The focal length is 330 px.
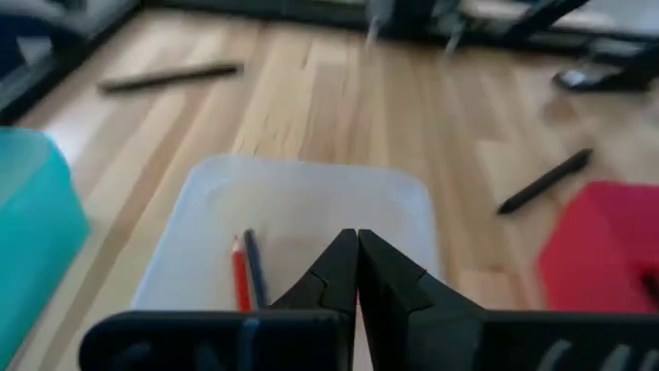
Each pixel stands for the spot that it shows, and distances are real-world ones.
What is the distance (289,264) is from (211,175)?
3.03 inches

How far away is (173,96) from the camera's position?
1.115 ft

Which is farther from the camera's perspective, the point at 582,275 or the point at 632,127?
the point at 632,127

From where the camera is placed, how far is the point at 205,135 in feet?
0.999

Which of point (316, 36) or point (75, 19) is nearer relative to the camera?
point (75, 19)

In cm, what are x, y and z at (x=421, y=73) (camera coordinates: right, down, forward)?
(11.0, -14.1, 40.9)

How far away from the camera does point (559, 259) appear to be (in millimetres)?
206

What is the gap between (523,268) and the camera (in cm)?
23.6

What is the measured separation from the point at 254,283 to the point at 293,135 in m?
0.151

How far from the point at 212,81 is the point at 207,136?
92 mm

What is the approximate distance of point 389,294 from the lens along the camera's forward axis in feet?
0.222

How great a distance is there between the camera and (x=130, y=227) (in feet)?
0.772

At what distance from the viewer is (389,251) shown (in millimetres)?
85

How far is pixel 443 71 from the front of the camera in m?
0.416

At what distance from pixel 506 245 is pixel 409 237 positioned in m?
0.074

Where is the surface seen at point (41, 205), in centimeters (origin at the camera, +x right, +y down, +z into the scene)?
(-15.9, 0.9, 18.1)

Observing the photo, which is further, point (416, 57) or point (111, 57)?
point (416, 57)
